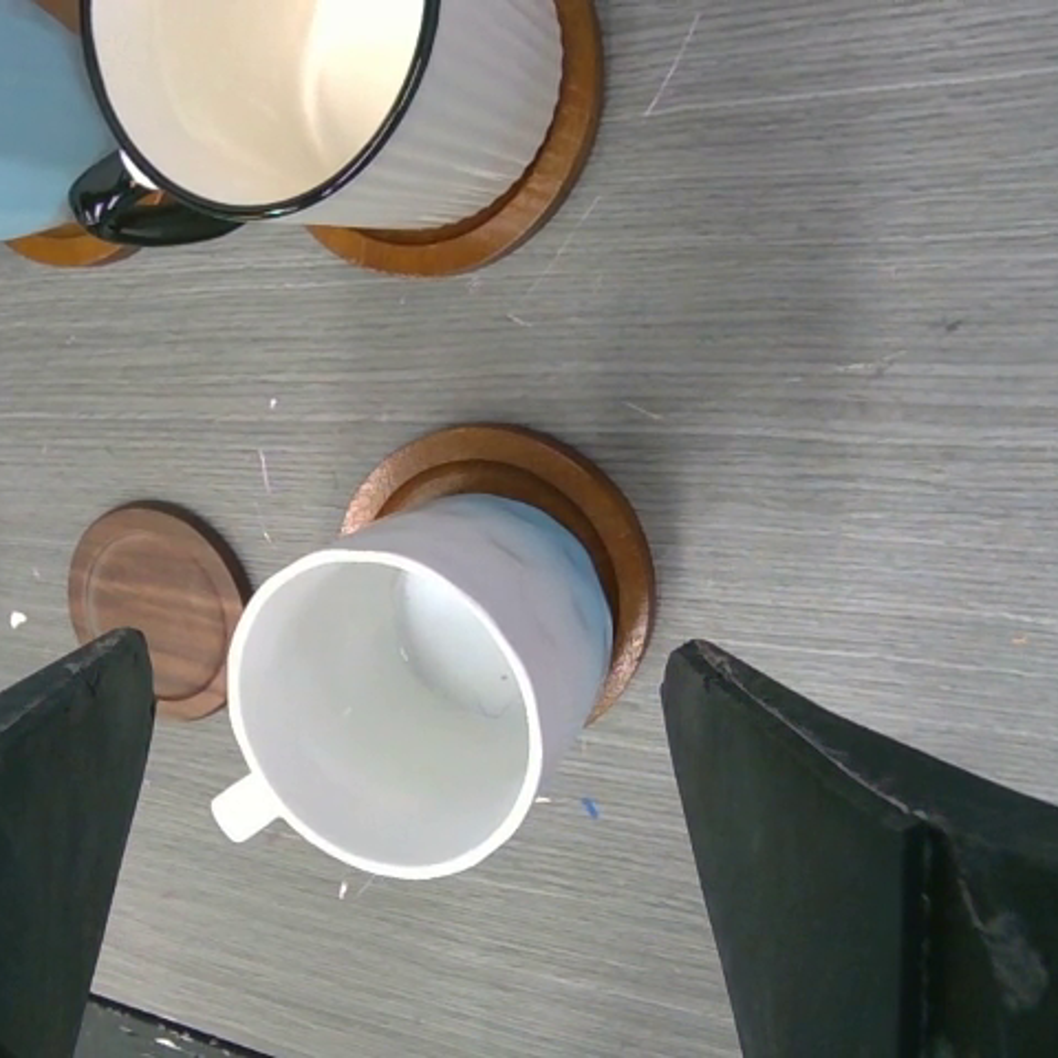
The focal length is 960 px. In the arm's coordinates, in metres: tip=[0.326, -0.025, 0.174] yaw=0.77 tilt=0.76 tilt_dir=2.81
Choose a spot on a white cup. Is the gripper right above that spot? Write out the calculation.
White cup: at (303, 111)
Where the gripper would land: (613, 500)
Error right in the picture: about -0.094 m
Error up in the picture: about 0.115 m
Picture right, in the arm's axes = (cos(yaw), sin(yaw)) = (cos(0.77), sin(0.77)) = (0.718, 0.696)
Picture up, in the arm's axes = (-sin(yaw), cos(yaw)) = (-0.696, 0.718)
Move = error right * picture right + error up * picture up = -0.094 * (0.718, 0.696) + 0.115 * (-0.696, 0.718) = (-0.148, 0.017) m
Goal = tip + move = (0.326, -0.025) + (-0.148, 0.017) = (0.178, -0.008) m
Length of the move = sqrt((-0.148)^2 + 0.017^2) = 0.149 m
Lined up (within 0.02 m)? 0.149 >= 0.02, so no
